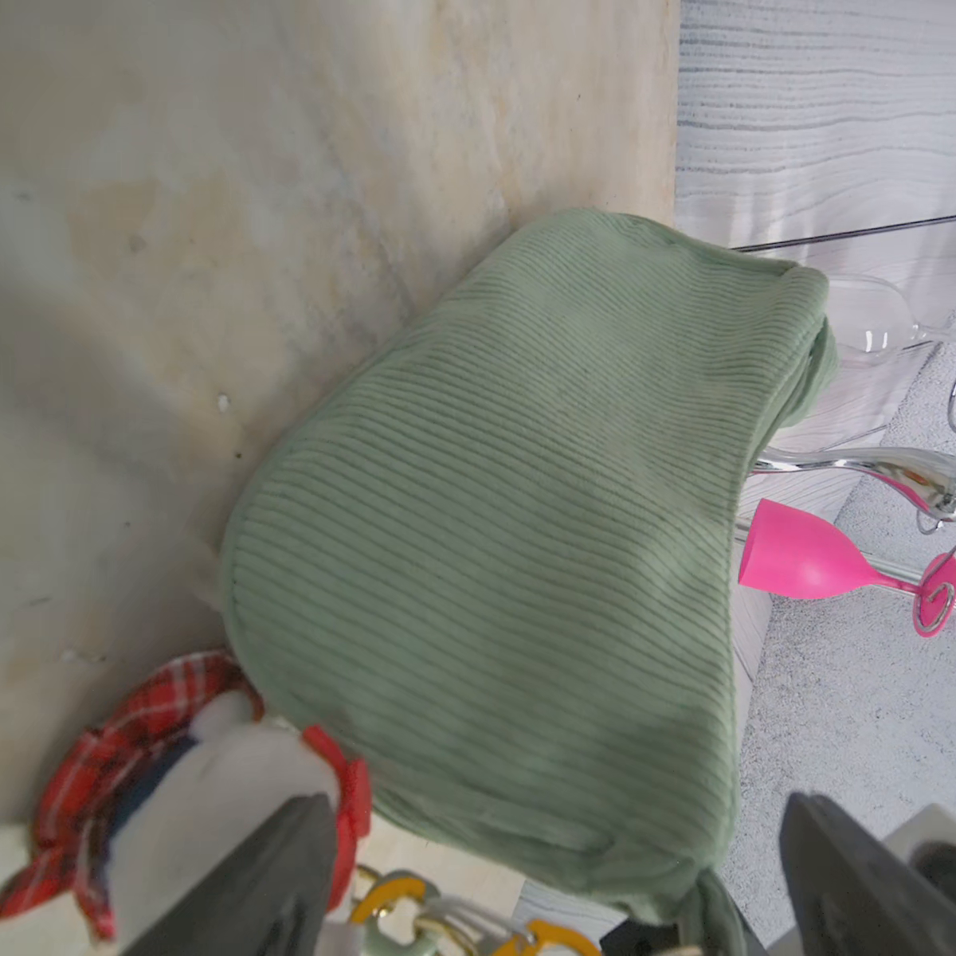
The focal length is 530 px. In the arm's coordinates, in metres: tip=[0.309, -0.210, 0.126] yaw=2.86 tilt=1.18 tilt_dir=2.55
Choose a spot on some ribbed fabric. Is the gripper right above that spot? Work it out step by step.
Ribbed fabric: pixel (479, 549)
Spot straight below the gripper: (120, 603)
Gap right in the picture ≈ 0.046 m
Gap up in the picture ≈ 0.002 m
Picture right, in the arm's axes = (cos(yaw), sin(yaw)) = (cos(2.86), sin(2.86)) = (-0.961, 0.278)
Picture up, in the arm's axes = (-sin(yaw), cos(yaw)) = (-0.278, -0.961)
Move = gap right · picture right + gap up · picture up = 0.046 · (-0.961, 0.278) + 0.002 · (-0.278, -0.961) = (-0.045, 0.011) m
Goal = tip + move = (0.309, -0.210) + (-0.045, 0.011) = (0.264, -0.199) m
Length of the move = √((-0.045)² + 0.011²) = 0.046 m
Lined up (within 0.02 m)? 0.046 ≥ 0.02, so no
